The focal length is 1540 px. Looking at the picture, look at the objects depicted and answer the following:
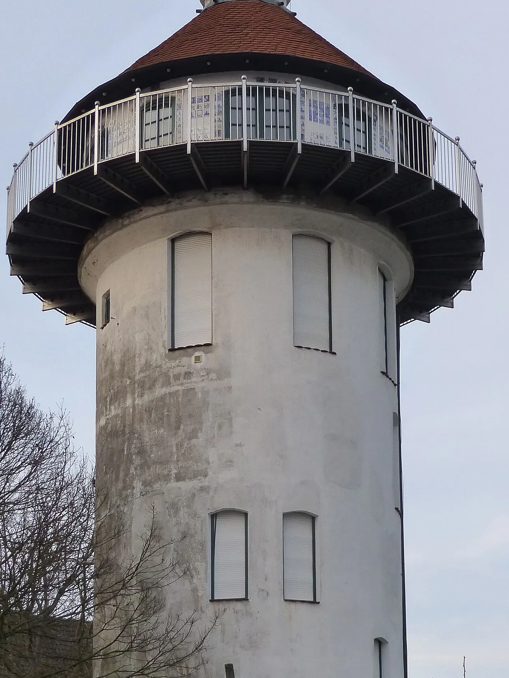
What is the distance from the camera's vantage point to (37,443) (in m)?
23.3

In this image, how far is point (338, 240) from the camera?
2533cm

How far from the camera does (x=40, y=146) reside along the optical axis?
2630 cm

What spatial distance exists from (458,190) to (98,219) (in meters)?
6.13

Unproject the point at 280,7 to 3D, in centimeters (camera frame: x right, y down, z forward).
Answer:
(49, -632, 2954)

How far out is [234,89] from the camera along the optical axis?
25.2 metres

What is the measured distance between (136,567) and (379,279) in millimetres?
6545

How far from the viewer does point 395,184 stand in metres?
25.3

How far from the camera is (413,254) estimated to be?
27.8 m

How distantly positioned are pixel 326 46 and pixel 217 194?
4.10m

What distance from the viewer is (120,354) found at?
25448 millimetres

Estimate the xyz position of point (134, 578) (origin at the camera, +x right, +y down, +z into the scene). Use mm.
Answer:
(-1846, 3684, 23470)

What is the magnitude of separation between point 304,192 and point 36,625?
27.0ft

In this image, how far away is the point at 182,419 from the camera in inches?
950

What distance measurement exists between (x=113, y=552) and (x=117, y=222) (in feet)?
18.5

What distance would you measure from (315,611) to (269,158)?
7.14m

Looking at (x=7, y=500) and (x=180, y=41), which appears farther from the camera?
(x=180, y=41)

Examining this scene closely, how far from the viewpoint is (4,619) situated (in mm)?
21156

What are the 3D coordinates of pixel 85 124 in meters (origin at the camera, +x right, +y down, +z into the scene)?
(-2.81, -3.56, 25.67)
